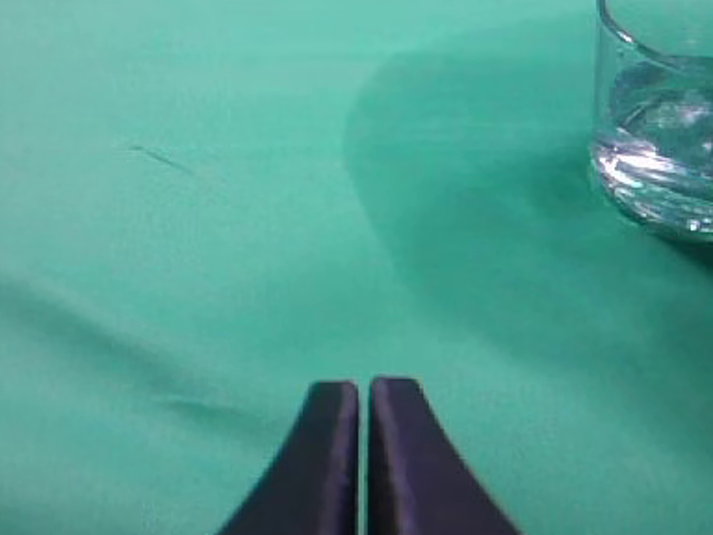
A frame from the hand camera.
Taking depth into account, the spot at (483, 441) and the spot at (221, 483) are 7.6 centimeters apart.
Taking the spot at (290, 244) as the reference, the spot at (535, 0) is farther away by 12.2 centimeters.
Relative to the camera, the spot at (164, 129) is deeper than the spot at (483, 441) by 11.6 centimeters.
